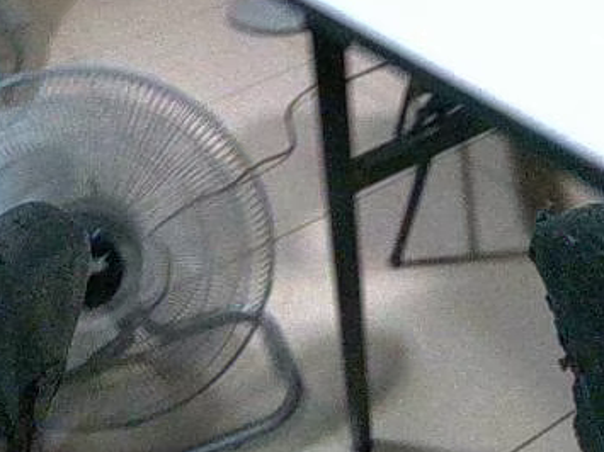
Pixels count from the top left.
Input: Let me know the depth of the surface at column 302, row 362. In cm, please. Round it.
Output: The depth is 102 cm.
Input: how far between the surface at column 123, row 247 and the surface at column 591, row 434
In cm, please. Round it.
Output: About 70 cm, straight-line.
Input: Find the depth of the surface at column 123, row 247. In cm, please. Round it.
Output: 75 cm, roughly.
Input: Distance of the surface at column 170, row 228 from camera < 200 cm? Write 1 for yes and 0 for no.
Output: 1
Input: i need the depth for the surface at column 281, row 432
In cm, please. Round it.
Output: It's about 94 cm away.
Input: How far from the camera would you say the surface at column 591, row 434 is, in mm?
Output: About 93 mm.
